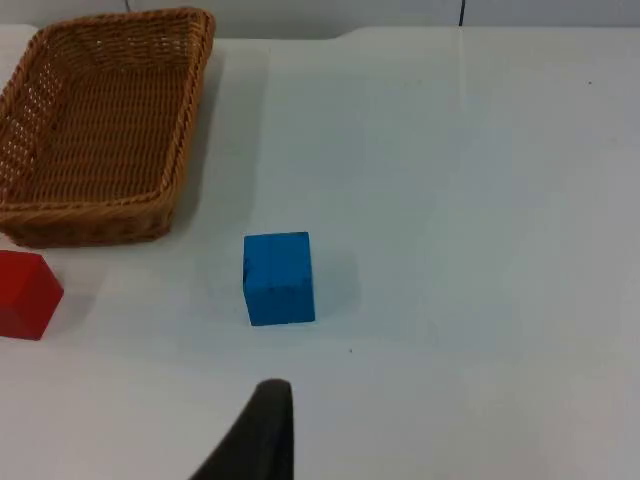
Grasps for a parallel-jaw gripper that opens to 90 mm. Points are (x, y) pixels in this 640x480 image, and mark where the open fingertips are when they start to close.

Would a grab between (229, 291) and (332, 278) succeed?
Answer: Yes

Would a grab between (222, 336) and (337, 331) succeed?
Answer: No

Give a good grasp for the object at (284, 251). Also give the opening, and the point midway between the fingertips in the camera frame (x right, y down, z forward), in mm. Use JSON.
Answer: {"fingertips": [[234, 287], [326, 279]], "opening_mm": 71, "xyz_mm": [-29, 20, 465]}

